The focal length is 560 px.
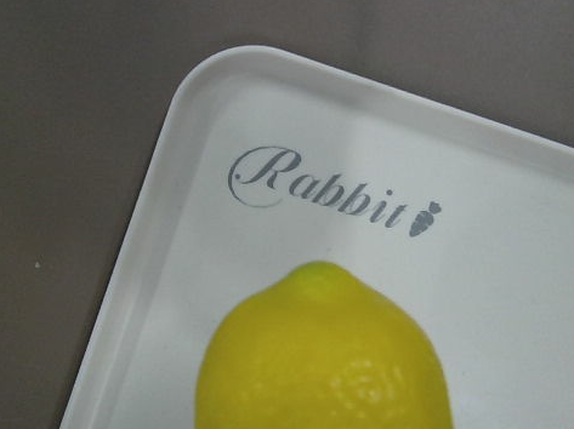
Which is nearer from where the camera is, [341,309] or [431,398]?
[341,309]

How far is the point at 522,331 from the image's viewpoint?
236mm

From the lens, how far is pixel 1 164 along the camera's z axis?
0.236 metres

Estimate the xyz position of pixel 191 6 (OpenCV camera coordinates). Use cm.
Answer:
(-4.0, -8.7, 23.3)

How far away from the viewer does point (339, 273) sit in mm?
202

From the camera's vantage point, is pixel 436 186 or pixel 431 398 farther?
pixel 436 186

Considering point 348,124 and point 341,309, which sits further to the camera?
point 348,124

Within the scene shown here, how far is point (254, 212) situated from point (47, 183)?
87 millimetres

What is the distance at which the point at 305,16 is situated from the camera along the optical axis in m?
0.234

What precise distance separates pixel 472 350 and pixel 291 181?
0.103 metres

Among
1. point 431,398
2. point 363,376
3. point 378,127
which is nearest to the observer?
point 363,376

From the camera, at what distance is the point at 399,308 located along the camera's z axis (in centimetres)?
23.1

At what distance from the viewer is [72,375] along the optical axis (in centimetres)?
23.8

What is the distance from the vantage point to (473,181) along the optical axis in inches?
9.21

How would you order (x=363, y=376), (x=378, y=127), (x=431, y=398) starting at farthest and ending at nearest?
(x=378, y=127), (x=431, y=398), (x=363, y=376)

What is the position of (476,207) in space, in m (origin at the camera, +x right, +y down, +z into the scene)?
(0.079, -0.003, 0.234)

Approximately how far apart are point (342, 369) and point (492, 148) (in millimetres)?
129

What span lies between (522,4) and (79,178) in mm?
200

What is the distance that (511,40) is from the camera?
23.4 cm

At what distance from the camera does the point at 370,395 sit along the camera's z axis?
14.4 cm

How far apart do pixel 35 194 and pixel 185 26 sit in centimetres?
9.4

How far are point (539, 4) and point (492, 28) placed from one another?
0.074 feet

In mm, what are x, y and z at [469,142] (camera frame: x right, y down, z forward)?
(75, -30, 232)
